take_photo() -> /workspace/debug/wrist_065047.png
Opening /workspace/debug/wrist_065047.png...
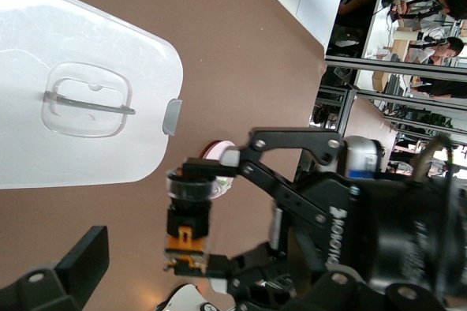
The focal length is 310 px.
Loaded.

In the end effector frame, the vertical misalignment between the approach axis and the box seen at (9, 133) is 1.6 inches up.
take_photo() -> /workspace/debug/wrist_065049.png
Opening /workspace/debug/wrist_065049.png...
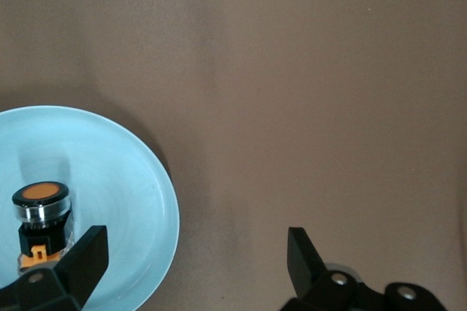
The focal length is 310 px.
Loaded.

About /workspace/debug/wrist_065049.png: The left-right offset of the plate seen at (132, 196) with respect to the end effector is 2.3 inches left.
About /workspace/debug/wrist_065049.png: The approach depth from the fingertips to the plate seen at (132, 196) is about 3.3 inches.
